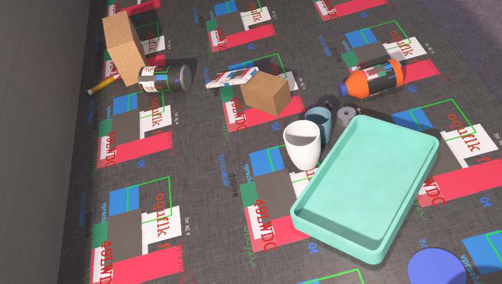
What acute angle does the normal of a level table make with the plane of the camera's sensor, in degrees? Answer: 47°
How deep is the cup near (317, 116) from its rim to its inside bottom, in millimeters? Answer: 62 mm
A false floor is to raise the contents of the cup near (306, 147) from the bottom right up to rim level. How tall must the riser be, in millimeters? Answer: 80 mm
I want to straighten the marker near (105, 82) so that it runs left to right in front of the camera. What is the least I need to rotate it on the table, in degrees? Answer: 38°
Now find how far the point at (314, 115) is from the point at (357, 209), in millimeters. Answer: 225 mm
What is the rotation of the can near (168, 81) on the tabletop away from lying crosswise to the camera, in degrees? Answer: 10°
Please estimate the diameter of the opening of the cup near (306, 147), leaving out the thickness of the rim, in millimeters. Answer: 65 mm
